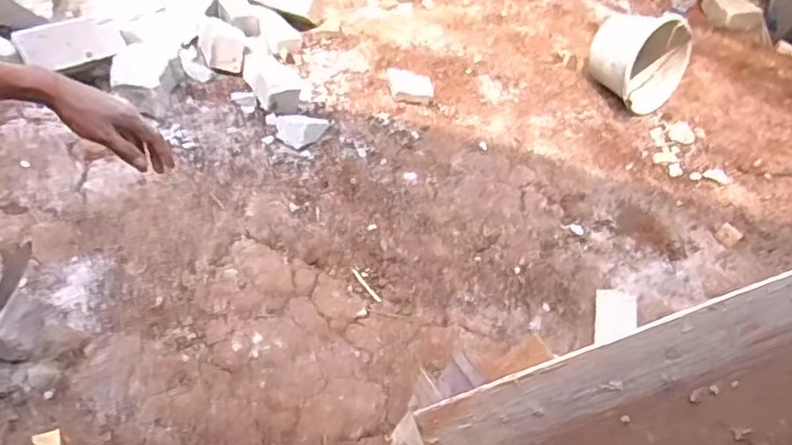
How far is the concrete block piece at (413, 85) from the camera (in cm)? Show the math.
Endpoints: (387, 82), (434, 91)
Real size ≈ 12.5 cm
Size in pixels = √((434 − 387)² + (91 − 82)²) = 48 px
Focal length ≈ 630 px
Distance from the camera = focal length × real size ÷ size in pixels = 630 × 12.5 ÷ 48 = 164.1 cm
